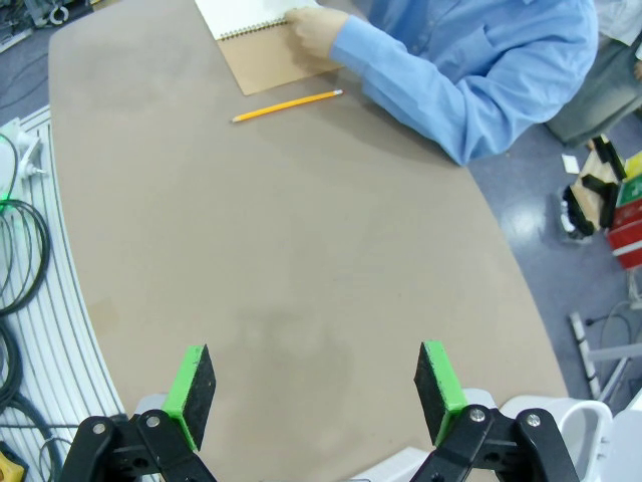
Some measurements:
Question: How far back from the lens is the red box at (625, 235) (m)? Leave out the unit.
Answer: 1.571

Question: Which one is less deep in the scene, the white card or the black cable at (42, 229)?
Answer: black cable

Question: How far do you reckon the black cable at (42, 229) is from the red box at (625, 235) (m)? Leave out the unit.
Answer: 2.497

